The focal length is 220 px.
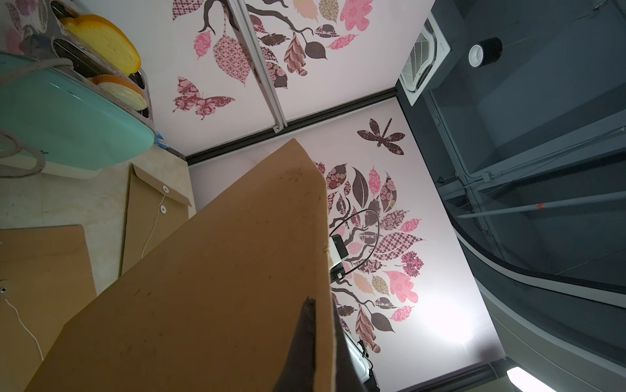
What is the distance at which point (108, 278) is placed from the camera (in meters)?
0.44

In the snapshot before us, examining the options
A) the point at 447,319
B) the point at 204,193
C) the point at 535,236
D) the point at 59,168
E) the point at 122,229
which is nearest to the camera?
the point at 59,168

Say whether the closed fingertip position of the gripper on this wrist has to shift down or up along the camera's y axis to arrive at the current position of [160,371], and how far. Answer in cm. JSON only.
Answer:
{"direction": "down", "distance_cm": 4.9}

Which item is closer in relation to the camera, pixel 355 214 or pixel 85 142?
pixel 85 142

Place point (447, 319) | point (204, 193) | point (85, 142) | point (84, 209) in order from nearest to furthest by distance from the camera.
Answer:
point (85, 142) < point (84, 209) < point (447, 319) < point (204, 193)

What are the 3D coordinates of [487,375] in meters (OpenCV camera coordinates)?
(0.558, 0.566, 0.708)

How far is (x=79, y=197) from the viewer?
0.43 meters

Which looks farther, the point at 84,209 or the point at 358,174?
the point at 358,174

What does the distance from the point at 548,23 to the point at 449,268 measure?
2.53 meters

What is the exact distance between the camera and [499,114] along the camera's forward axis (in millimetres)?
2635

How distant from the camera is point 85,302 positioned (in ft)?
1.28

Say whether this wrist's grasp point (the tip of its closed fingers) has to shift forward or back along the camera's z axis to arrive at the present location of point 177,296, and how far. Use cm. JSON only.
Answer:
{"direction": "forward", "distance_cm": 5.8}

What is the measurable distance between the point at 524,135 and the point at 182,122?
10.636 feet

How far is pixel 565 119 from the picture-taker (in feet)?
6.58

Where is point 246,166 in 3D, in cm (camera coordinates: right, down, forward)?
(-29.3, -8.9, 93.4)

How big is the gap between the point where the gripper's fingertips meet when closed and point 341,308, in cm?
80.8

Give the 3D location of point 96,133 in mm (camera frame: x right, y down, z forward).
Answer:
(-349, -82, 350)

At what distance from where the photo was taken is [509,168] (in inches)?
89.73

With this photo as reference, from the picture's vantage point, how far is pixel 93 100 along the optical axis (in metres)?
0.30

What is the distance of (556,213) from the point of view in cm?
227.6

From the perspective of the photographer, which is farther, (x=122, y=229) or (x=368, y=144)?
(x=368, y=144)

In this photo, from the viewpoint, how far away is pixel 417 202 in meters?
0.86

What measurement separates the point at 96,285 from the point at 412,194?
0.93 m

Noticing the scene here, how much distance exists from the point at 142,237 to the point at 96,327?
41.8 cm

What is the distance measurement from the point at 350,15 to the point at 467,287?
90.9cm

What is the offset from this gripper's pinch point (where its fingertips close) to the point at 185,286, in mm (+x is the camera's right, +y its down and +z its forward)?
(-92, 14, 59)

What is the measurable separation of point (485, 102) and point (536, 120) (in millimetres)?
643
